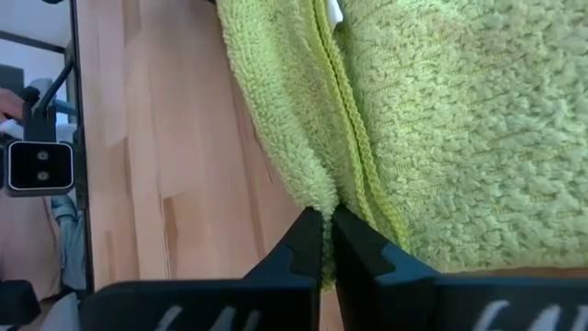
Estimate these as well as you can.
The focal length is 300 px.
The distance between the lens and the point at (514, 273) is 8 cm.
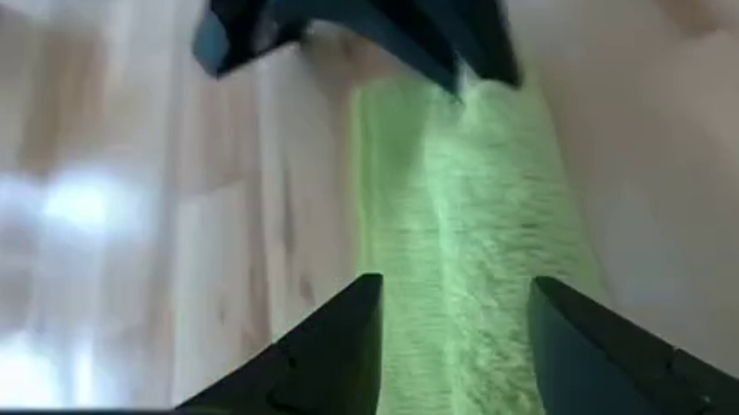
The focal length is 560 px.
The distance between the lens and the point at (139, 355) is 22 cm.
